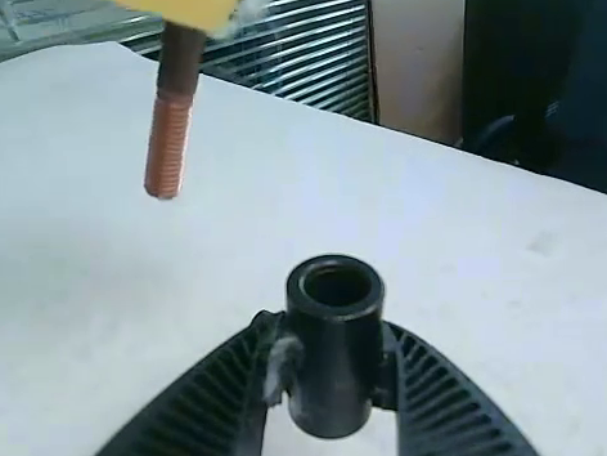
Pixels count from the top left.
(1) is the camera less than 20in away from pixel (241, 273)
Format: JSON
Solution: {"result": true}
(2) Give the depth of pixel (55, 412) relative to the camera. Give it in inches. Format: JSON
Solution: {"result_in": 10.7}
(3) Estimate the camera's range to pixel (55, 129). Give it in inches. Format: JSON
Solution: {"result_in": 21.3}
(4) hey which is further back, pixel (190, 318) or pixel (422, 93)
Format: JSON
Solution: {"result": "pixel (422, 93)"}
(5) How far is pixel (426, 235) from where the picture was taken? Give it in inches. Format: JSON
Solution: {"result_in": 15.1}
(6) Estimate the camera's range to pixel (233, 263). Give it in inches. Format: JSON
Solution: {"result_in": 14.4}
